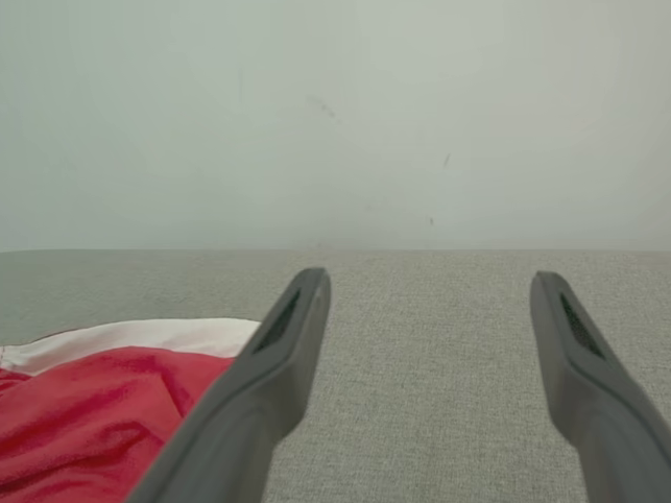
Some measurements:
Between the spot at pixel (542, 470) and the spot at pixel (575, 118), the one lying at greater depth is the spot at pixel (575, 118).
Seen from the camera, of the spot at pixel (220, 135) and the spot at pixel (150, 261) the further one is the spot at pixel (220, 135).
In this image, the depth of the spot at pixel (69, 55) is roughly 74.9 centimetres.
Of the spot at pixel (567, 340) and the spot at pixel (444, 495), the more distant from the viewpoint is the spot at pixel (444, 495).
